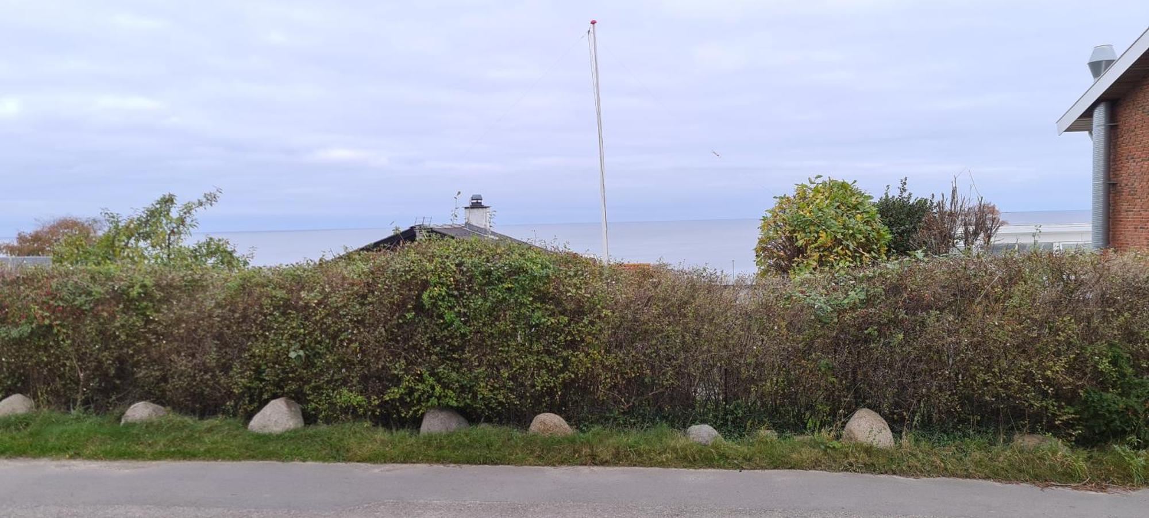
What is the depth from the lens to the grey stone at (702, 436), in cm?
596.1
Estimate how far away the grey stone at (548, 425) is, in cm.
610.2
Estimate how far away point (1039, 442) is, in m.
5.633
